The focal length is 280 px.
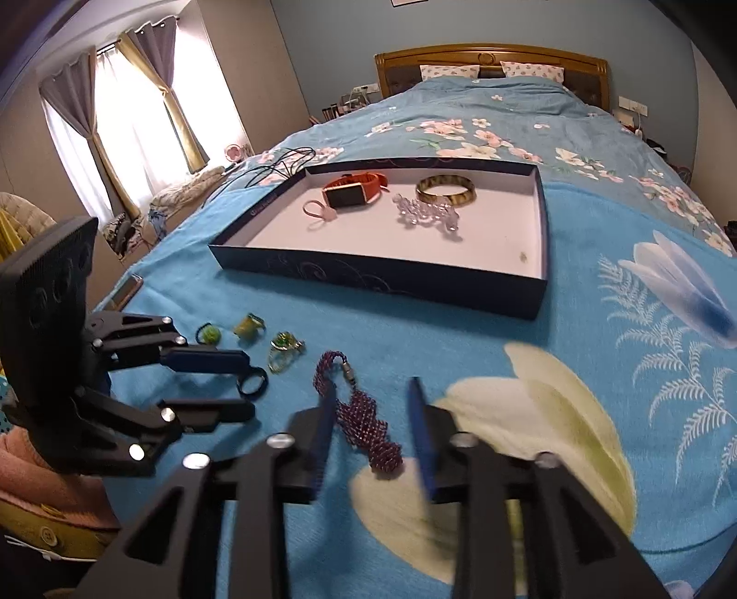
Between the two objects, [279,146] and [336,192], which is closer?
[336,192]

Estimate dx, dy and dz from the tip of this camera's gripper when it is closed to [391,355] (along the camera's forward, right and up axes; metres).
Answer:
(0.029, 0.011, 0.016)

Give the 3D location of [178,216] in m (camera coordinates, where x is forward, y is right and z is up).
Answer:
(1.692, -1.454, 0.779)

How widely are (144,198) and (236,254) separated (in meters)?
2.47

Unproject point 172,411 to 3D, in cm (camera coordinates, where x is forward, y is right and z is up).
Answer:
(11.1, -9.9, -4.6)

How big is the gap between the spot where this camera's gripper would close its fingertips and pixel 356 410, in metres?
0.01

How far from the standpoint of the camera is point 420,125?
63.1 centimetres

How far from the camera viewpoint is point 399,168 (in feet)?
0.97

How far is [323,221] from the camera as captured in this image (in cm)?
28.2

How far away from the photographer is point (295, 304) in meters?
0.21

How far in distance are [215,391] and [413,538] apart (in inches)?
5.99

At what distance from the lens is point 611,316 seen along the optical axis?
0.13 m

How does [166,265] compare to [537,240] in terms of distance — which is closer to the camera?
[537,240]

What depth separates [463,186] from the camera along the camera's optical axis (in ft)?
0.89

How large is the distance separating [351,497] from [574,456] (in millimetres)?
105

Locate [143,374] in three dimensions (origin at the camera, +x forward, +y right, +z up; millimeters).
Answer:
(197, -209, -51)

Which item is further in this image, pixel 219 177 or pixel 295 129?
pixel 295 129

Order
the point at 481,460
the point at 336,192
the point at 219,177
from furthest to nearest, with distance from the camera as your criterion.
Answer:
the point at 219,177
the point at 336,192
the point at 481,460

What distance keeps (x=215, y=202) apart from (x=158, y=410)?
0.50 metres

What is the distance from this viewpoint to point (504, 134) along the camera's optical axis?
0.62m

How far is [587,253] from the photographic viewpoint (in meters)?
0.17

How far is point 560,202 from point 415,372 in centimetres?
23.0

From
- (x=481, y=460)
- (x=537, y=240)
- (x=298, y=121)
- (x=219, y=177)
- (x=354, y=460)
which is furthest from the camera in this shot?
(x=298, y=121)

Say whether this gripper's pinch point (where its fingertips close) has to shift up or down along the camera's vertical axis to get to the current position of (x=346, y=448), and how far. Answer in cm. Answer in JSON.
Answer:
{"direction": "down", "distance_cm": 2.7}

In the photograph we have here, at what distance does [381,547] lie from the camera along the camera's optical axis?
9.2 cm

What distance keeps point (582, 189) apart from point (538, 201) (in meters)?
0.09

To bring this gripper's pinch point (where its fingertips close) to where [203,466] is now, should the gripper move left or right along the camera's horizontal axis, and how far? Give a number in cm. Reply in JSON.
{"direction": "left", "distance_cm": 4.9}
